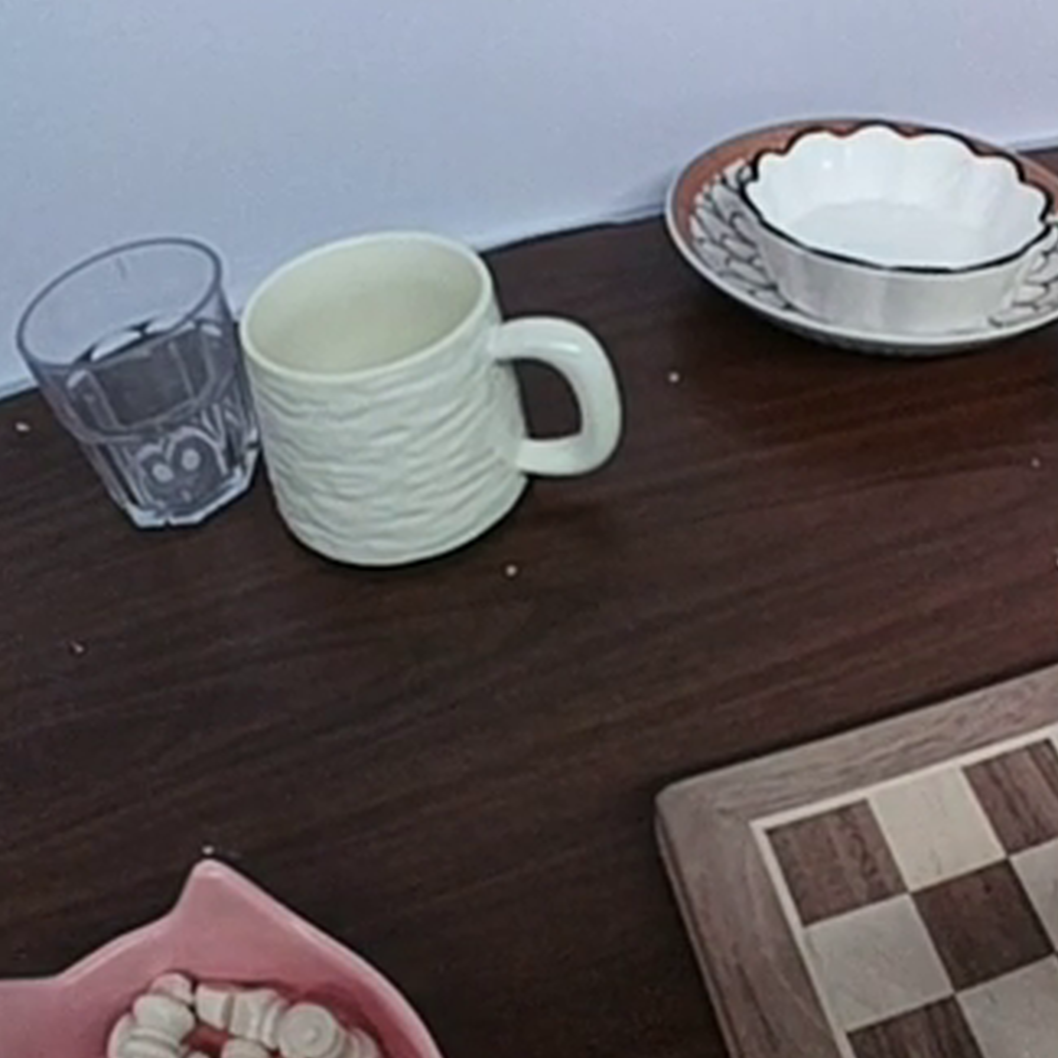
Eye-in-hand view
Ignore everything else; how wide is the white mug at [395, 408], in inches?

Close to 5 inches.

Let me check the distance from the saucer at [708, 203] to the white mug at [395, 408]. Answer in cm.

Estimated: 22 centimeters.

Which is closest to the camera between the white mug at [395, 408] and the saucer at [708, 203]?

It's the white mug.

